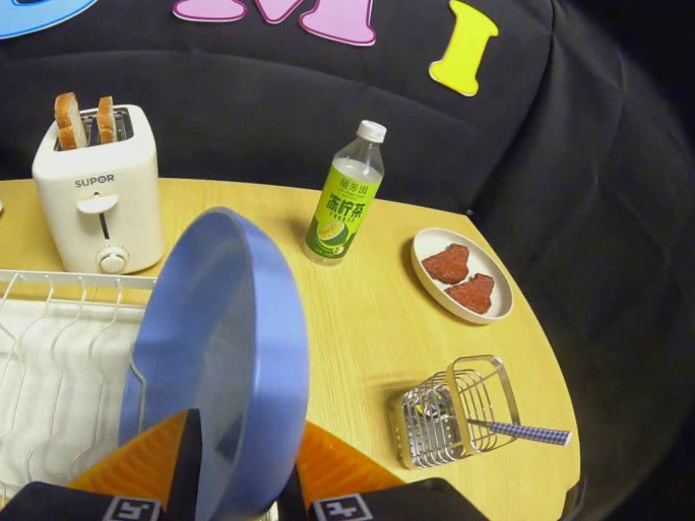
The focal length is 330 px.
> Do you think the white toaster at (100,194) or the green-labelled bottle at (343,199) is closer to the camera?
the white toaster
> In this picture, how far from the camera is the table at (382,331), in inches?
roughly 15.7 in
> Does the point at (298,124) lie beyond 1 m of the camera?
no
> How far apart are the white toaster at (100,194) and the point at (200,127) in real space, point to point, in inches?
roughly 14.0 in
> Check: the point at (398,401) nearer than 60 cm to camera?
yes
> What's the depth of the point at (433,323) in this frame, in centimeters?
roughly 44.4 cm
